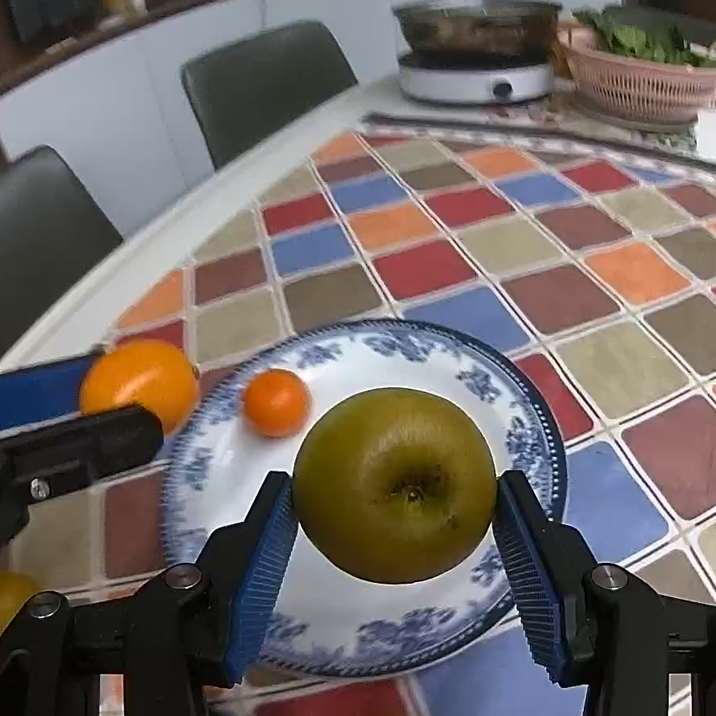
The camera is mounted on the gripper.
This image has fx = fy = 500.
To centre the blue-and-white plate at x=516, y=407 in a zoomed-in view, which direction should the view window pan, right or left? right
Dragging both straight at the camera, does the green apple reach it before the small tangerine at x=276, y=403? yes
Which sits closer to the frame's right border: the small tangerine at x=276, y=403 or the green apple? the green apple
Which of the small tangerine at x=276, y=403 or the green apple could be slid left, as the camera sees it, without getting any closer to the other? the small tangerine
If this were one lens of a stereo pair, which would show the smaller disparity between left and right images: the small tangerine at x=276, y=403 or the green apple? the small tangerine
